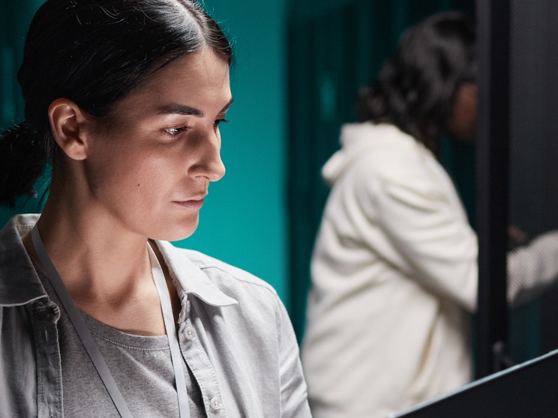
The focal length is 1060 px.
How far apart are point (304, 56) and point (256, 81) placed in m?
0.69

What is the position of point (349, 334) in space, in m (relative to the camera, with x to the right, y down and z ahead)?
(0.16, 0.29, 2.49)

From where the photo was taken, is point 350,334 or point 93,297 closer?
point 93,297

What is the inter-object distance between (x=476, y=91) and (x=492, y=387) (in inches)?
55.3

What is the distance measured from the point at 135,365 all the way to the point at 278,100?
19.4ft

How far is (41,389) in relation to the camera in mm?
1133

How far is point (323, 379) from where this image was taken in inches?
99.1

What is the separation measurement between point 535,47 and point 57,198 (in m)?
1.18

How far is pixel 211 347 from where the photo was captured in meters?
1.25

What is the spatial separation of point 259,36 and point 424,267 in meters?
4.73

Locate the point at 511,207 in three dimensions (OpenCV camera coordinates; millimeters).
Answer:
(464, -3, 2091)

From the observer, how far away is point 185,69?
3.90 ft

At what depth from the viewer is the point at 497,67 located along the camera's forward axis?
1.96 meters

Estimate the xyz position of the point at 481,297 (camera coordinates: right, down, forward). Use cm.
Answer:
(39, 17, 201)

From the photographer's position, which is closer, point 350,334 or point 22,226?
point 22,226

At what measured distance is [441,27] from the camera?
2.56 m

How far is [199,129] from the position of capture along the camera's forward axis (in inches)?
47.3

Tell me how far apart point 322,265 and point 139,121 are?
1.46 m

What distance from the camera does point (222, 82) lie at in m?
1.24

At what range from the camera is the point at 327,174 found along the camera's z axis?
101 inches
